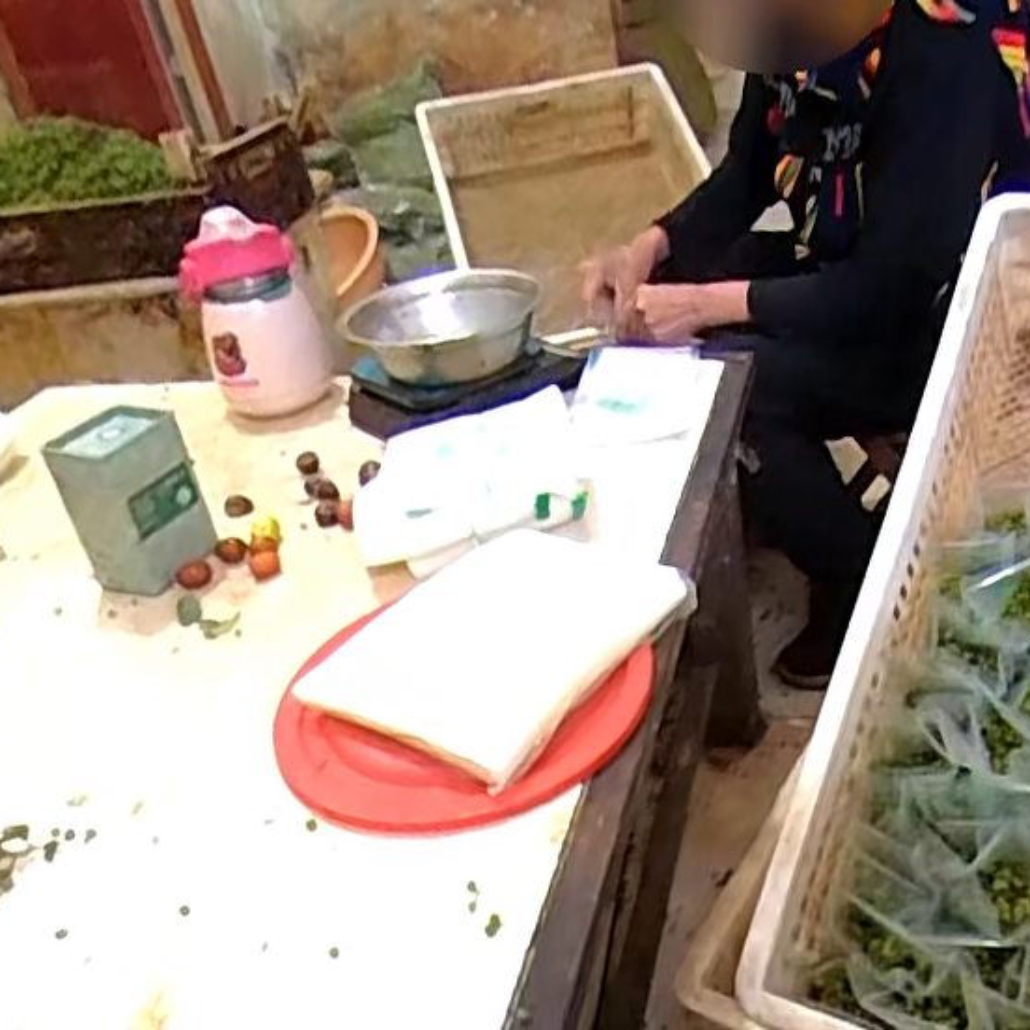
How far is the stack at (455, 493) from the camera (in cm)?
82.6
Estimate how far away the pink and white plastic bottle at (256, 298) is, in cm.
105.7
